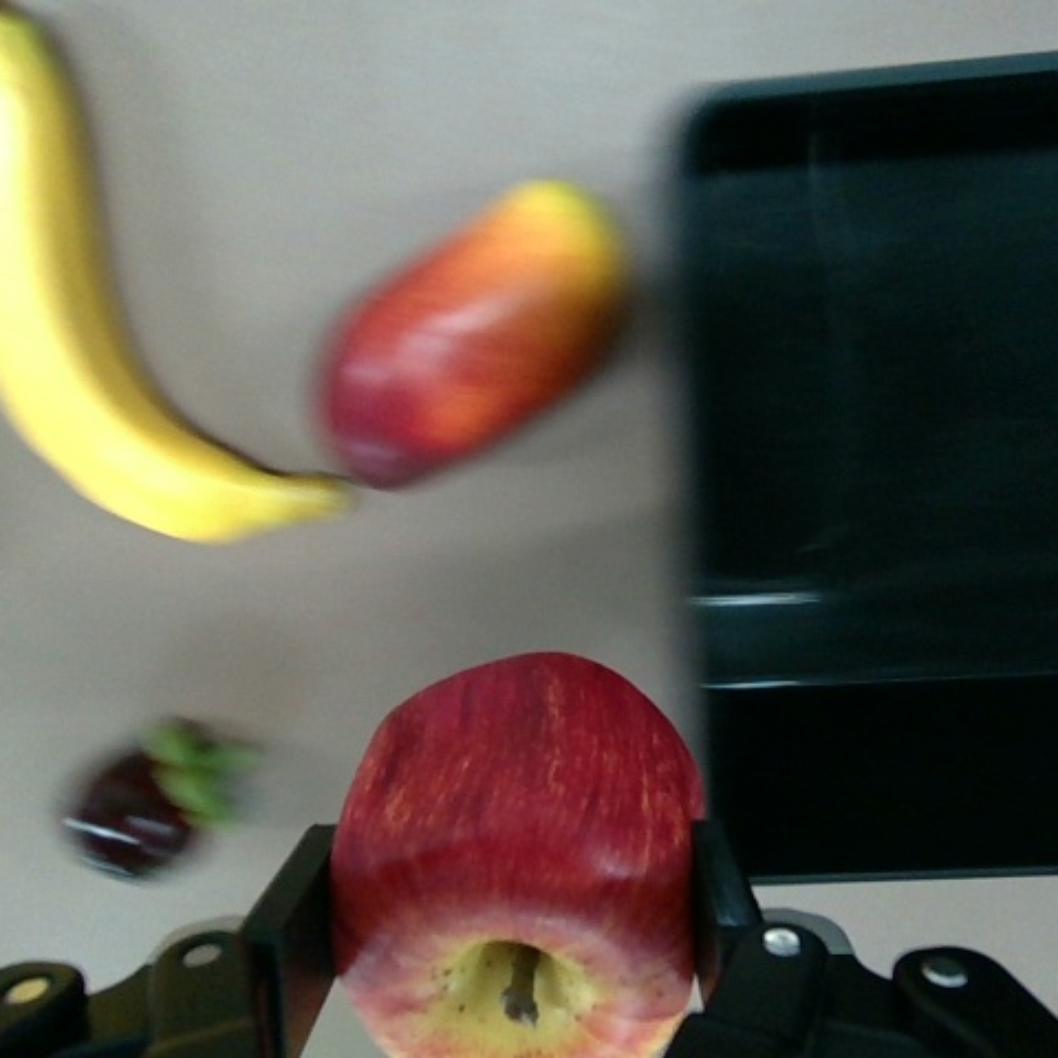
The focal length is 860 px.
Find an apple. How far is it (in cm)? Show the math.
Location: (519, 860)
Edges: (331, 855), (691, 855)
Size in the image = 691 − 331 = 360 px
Actual size ≈ 5.8 cm
Depth = focal length × actual size ÷ size in the image = 860 × 5.8 ÷ 360 = 13.9 cm
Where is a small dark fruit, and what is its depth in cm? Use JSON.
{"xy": [144, 799], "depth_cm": 35.9}
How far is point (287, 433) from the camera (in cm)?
33.1
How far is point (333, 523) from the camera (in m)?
0.347
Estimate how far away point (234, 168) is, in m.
0.290
